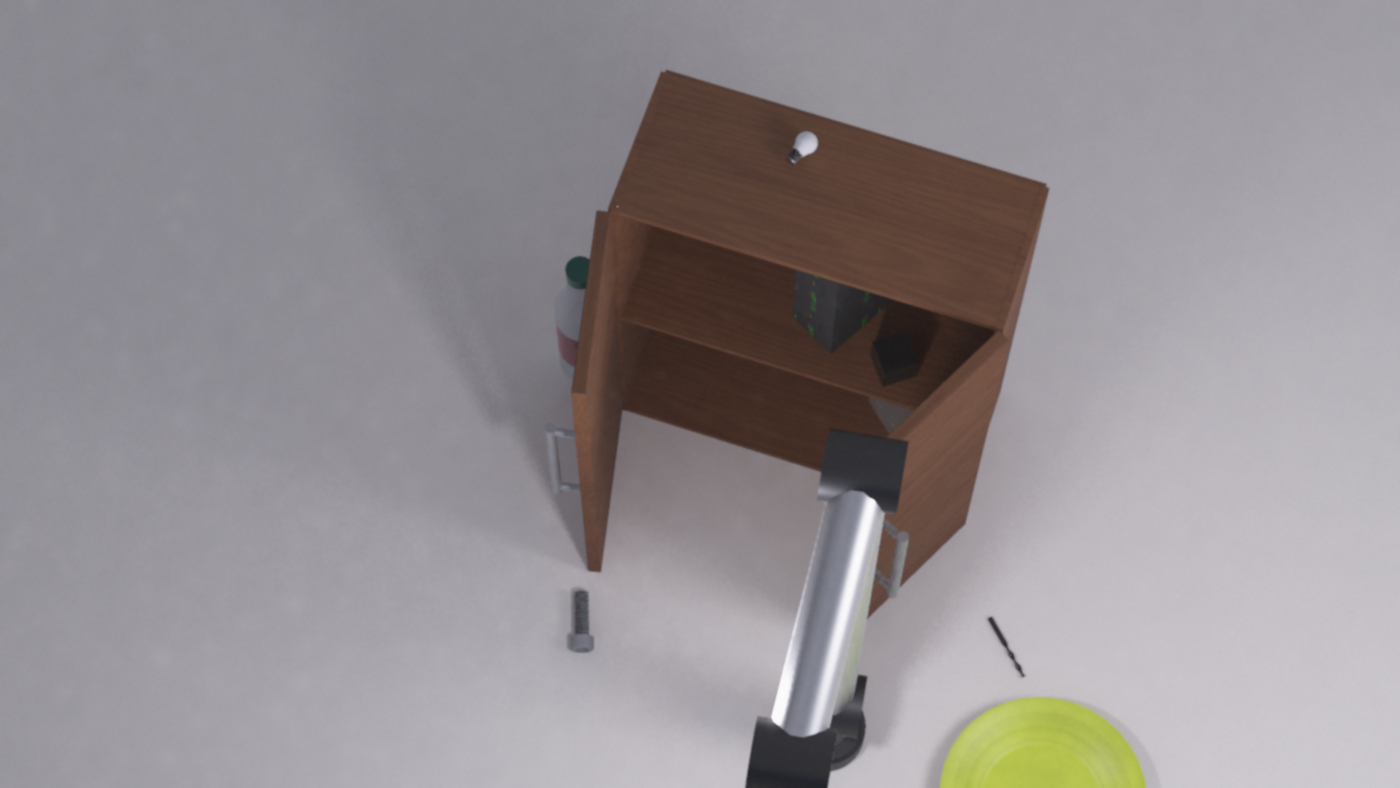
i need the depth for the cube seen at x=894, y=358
Roughly 3.05 m.
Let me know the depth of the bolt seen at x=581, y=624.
Roughly 3.22 m.
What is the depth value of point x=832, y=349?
Roughly 3.08 m.
